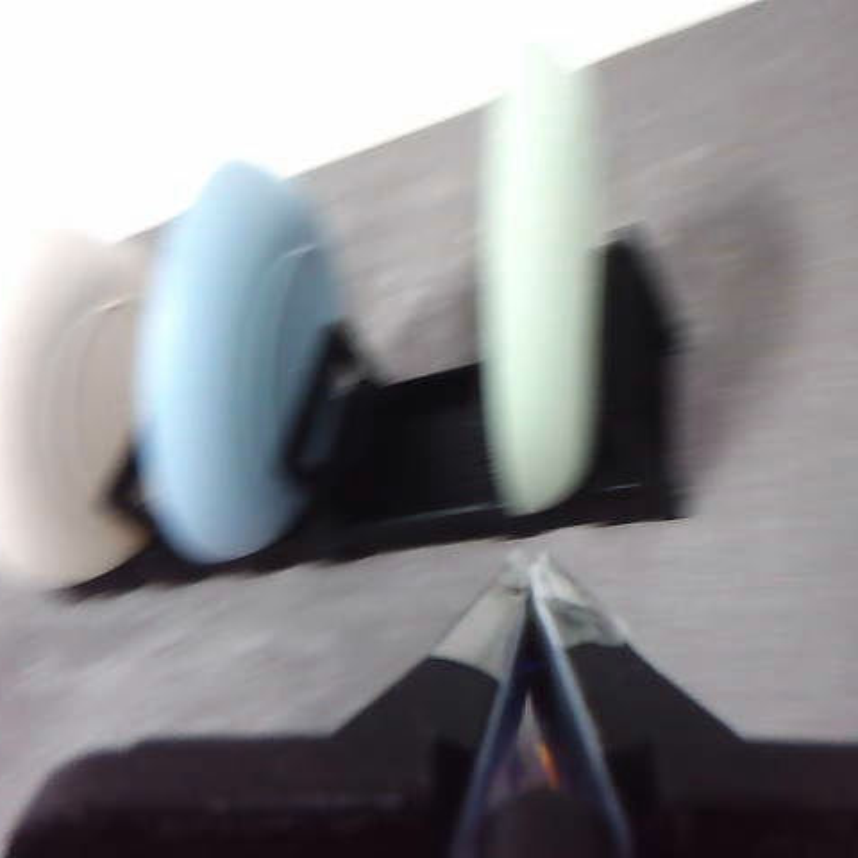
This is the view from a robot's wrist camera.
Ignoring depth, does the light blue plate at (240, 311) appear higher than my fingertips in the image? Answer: Yes.
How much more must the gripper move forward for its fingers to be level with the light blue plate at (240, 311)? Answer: Approx. 21.0 centimeters.
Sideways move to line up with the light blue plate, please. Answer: 11.8 centimeters to the left.
